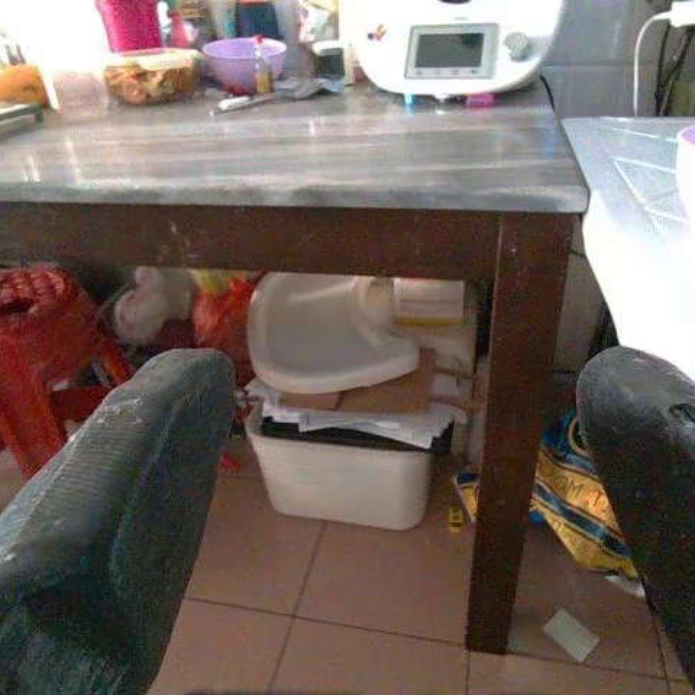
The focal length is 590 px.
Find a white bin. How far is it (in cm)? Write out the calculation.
Pixel: (317, 481)
Endpoints: (257, 455), (426, 502)
Size in the image = √((426 − 257)² + (502 − 455)²) = 175 px
Actual size ≈ 30.6 cm
Depth = focal length × actual size / size in the image = 590 × 30.6 / 175 = 103.2 cm
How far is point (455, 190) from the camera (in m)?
0.489
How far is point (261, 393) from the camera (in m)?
0.997
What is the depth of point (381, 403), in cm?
96.8
